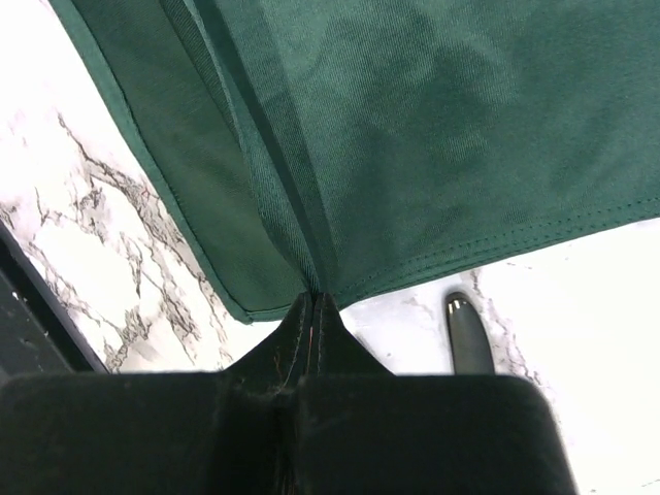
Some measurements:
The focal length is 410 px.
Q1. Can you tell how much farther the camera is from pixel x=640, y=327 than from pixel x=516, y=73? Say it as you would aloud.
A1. three centimetres

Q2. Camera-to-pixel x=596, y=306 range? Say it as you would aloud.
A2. sixteen centimetres

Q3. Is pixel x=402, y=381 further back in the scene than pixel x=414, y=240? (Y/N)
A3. N

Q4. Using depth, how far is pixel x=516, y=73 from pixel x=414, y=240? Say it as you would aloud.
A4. six centimetres

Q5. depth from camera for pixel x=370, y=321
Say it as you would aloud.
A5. eighteen centimetres

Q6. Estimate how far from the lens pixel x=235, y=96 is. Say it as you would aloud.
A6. fourteen centimetres

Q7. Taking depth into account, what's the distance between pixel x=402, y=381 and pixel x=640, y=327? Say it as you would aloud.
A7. seventeen centimetres

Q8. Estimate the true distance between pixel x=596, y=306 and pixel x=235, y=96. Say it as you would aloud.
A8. sixteen centimetres

